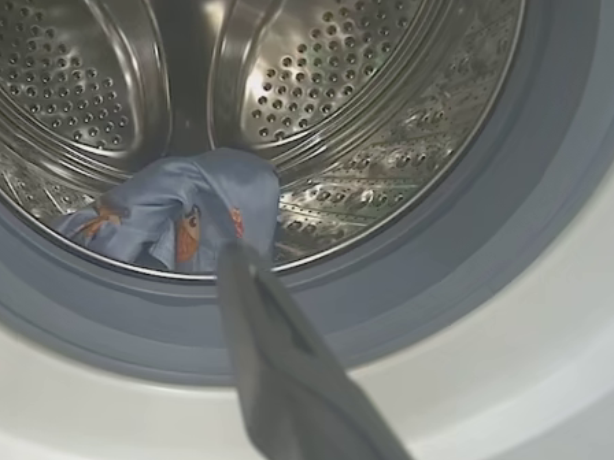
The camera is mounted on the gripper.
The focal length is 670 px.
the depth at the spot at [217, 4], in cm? ~56.0 cm.
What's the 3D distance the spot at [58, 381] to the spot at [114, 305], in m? ~0.048 m.
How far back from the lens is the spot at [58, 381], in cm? ~33.5 cm.
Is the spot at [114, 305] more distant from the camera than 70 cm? No.
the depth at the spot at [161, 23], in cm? ~55.8 cm.
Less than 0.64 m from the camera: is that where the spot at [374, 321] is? Yes.
